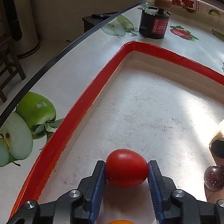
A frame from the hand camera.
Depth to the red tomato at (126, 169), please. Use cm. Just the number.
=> 10.5
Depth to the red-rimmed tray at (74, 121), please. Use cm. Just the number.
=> 13.3
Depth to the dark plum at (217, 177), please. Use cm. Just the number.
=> 11.3
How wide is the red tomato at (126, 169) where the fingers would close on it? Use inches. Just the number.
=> 1.3
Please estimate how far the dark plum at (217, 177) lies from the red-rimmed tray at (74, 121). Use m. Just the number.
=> 0.140
